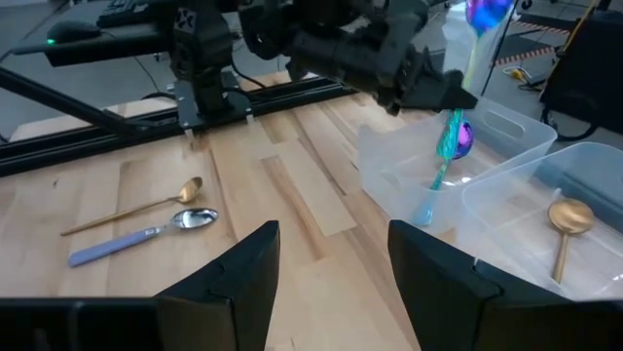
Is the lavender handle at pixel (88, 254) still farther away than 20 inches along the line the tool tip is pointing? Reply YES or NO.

NO.

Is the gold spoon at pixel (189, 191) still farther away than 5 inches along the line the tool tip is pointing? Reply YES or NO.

YES.

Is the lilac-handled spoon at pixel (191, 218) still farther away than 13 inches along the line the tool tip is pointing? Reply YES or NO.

NO.

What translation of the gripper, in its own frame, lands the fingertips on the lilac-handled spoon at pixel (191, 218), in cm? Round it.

The fingertips will meet the lilac-handled spoon at pixel (191, 218) after a gripper-frame move of 15 centimeters to the left, 12 centimeters down and 24 centimeters forward.

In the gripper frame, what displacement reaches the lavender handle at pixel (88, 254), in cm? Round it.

The TCP reaches the lavender handle at pixel (88, 254) after a tool-frame translation of 26 centimeters to the left, 15 centimeters down and 20 centimeters forward.

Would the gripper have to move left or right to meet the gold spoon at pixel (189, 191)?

Left, no doubt.

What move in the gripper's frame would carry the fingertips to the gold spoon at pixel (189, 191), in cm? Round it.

Using the gripper's own axes, the move from the fingertips to the gold spoon at pixel (189, 191) is 17 centimeters to the left, 10 centimeters down and 28 centimeters forward.

